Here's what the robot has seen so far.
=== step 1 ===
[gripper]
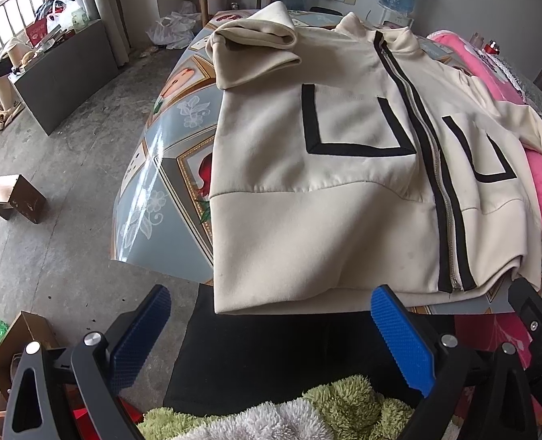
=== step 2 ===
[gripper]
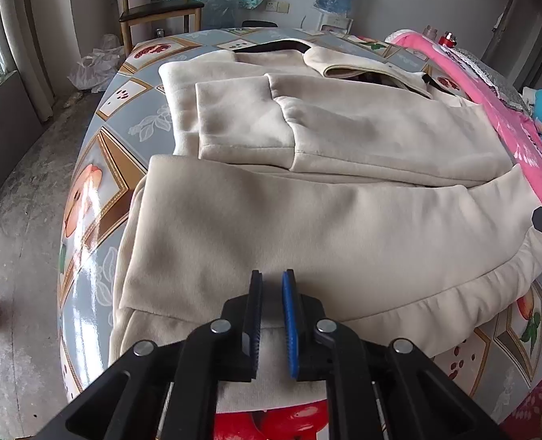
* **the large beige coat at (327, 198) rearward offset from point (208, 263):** 1.2 in
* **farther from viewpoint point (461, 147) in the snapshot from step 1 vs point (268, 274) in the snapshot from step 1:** point (461, 147) in the snapshot from step 1
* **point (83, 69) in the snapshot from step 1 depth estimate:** 31.9 in
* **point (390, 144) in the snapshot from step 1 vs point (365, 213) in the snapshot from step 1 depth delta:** 1.5 in
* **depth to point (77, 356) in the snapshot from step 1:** 2.0 in
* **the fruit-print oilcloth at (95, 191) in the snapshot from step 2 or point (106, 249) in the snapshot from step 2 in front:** point (106, 249) in the snapshot from step 2
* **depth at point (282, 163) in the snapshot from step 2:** 6.3 in
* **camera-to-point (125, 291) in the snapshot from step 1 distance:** 23.2 in
